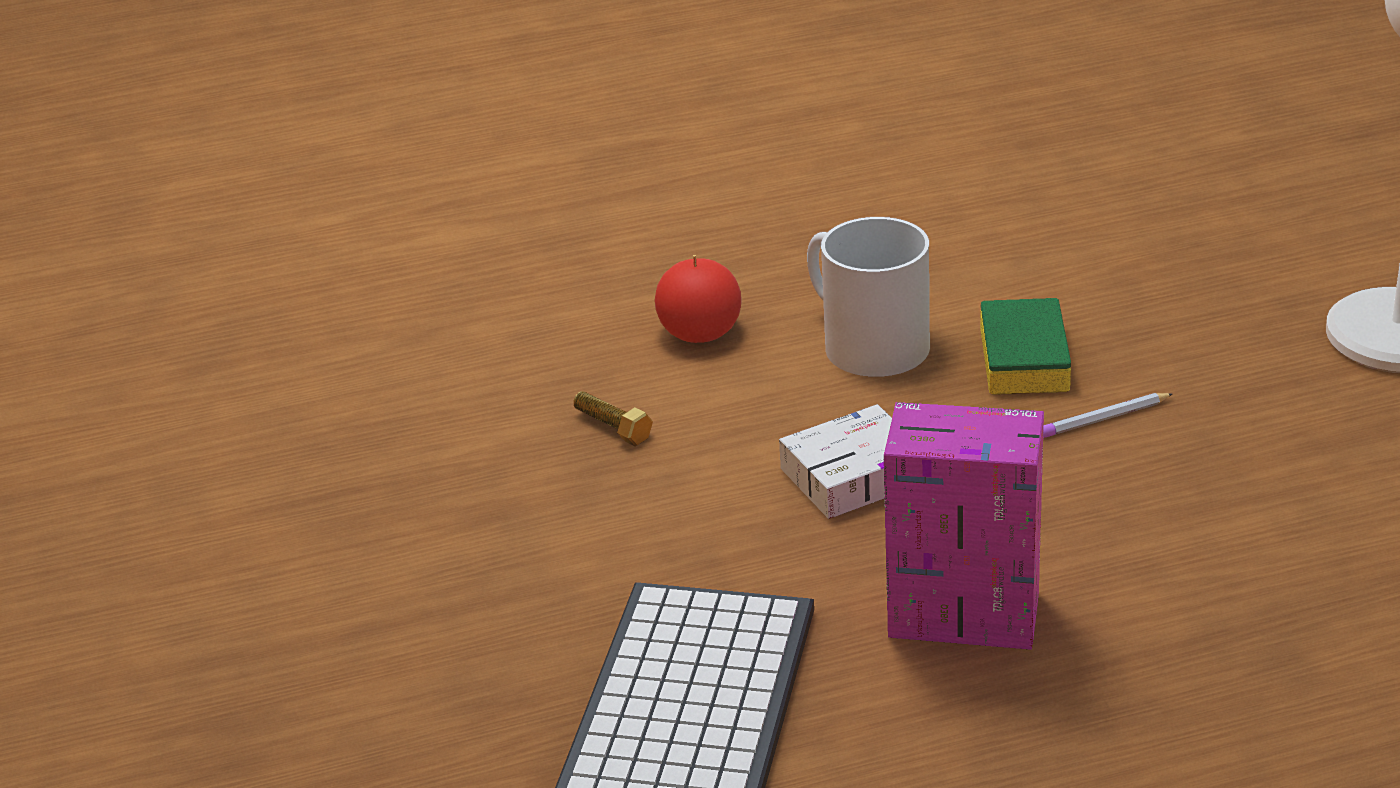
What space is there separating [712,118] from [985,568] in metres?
0.845

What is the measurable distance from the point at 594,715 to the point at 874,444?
33.5 centimetres

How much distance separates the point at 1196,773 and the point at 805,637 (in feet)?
0.919

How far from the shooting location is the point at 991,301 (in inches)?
68.76

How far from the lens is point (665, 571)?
5.012 feet

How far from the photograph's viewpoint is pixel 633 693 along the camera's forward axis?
1.397 m

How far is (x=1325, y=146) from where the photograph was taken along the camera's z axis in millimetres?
1987

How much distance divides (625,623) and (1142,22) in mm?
1092

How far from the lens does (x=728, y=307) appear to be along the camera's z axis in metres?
1.746

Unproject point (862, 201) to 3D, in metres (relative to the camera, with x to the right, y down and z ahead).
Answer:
(0.152, -0.180, 1.961)

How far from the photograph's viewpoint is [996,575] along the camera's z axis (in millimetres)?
1399

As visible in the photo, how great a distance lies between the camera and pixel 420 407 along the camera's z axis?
1727 millimetres

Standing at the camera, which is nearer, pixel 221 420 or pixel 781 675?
pixel 781 675

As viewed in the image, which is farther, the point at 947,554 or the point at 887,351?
the point at 887,351

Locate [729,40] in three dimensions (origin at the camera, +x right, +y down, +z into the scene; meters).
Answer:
(0.032, -0.383, 2.274)

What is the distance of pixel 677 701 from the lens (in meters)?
1.389

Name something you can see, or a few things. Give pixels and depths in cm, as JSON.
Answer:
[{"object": "sponge", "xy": [1025, 346], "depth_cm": 168.7}, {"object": "bolt", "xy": [615, 417], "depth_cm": 166.4}]

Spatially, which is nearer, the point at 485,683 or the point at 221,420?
the point at 485,683
